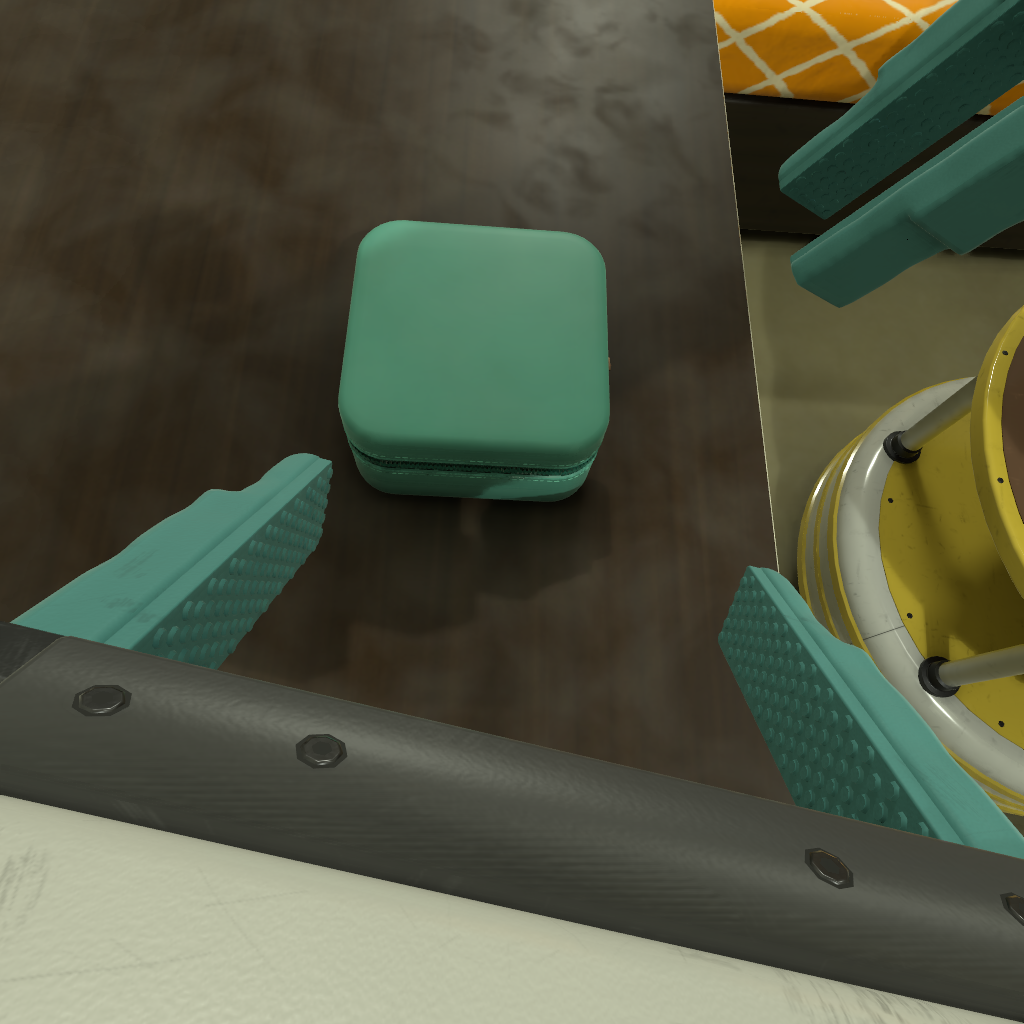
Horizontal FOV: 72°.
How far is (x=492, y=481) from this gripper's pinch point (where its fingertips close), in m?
0.08

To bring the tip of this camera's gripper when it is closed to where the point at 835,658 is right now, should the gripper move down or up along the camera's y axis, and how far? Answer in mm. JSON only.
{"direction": "down", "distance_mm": 18}

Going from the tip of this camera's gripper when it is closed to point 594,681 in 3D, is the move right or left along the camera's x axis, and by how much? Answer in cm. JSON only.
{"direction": "right", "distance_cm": 2.5}

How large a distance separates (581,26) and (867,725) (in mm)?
402

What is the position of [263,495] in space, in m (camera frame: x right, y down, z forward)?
(-0.051, -0.003, 0.144)

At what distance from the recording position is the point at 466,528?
27.4 cm

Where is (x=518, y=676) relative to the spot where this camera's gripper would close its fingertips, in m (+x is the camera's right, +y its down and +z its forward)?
(-0.003, 0.049, 0.070)

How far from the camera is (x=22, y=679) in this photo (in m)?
0.07

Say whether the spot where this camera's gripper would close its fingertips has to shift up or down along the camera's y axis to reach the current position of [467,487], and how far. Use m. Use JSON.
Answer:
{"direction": "up", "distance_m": 0.020}

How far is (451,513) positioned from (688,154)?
22.9 centimetres

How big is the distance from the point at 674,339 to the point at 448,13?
0.23 m

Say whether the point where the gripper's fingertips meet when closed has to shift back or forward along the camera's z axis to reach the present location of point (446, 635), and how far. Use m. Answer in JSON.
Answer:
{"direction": "forward", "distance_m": 0.073}

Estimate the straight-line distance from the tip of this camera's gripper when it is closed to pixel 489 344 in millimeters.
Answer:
94

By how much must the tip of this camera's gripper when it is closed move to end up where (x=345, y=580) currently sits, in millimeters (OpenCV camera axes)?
(-68, 15, 78)

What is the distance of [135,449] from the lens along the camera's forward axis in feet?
0.91

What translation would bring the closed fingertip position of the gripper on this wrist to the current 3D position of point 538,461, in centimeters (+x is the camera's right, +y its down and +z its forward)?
(0.4, -2.9, 5.8)

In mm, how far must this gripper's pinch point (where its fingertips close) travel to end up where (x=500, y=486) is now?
83

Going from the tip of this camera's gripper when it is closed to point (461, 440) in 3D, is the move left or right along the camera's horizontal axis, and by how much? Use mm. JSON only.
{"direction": "left", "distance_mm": 22}

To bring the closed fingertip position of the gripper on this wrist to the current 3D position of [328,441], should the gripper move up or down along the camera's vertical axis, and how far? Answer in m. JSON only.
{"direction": "up", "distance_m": 0.040}

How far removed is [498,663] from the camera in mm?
256
